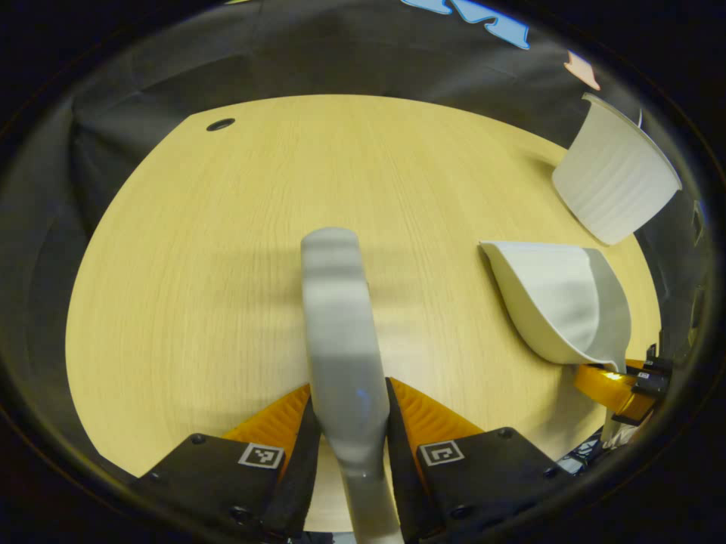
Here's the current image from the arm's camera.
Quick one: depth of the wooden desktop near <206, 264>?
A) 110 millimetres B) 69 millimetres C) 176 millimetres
C)
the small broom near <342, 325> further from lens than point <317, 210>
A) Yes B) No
B)
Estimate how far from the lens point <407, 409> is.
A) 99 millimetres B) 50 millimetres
A)
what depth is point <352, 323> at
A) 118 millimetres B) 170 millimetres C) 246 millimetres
A)
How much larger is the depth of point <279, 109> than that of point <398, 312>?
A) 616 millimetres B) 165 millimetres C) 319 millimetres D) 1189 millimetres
B)
